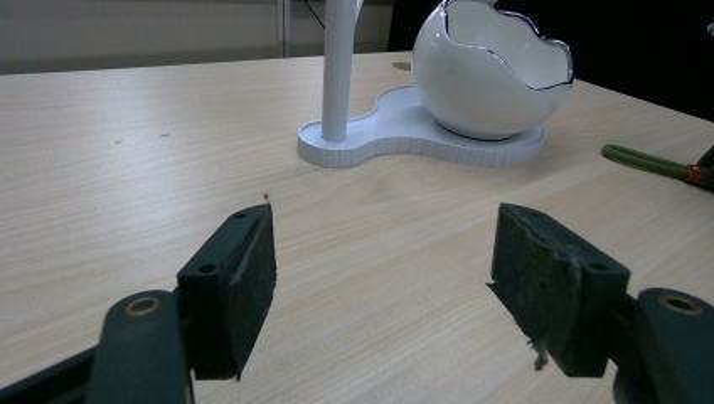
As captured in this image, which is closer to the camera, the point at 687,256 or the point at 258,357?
the point at 258,357

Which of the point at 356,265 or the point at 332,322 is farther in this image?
the point at 356,265

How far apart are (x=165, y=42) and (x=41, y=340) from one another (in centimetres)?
146.8

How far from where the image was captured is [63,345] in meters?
0.15

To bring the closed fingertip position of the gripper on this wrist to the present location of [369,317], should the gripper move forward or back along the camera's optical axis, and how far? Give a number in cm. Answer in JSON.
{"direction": "forward", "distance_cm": 6.2}

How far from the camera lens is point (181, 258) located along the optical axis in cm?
19.5

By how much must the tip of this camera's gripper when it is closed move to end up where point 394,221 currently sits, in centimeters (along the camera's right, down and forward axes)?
(1.5, 0.5, 12.6)

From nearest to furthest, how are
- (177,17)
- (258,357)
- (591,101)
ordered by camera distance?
(258,357) → (591,101) → (177,17)

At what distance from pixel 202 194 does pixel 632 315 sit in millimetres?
235

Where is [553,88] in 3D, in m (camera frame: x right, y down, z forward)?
(0.146, -0.085, 0.271)

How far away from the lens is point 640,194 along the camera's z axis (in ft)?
0.98

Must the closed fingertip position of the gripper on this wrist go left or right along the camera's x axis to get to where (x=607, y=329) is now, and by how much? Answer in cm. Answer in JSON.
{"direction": "right", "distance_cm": 3.8}

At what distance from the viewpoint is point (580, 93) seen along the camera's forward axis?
521mm

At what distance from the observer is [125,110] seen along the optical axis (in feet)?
1.10

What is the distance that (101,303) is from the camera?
16.6 cm

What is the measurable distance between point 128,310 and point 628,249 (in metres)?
0.28

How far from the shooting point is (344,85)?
264 millimetres

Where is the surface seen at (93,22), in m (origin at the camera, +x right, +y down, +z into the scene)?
(-0.869, -0.592, 1.195)

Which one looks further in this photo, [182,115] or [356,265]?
[182,115]

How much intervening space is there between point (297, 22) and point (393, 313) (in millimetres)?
1606

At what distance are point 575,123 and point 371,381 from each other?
40.1cm

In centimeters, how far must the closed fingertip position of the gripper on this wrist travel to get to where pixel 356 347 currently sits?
7.5

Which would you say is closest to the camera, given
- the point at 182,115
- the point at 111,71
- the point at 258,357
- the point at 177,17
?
the point at 258,357

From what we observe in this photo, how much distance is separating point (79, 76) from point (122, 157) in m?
0.20

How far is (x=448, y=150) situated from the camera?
1.006ft

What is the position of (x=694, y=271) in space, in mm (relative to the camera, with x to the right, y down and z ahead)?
(210, 43, 225)

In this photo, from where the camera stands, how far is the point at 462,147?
30.2cm
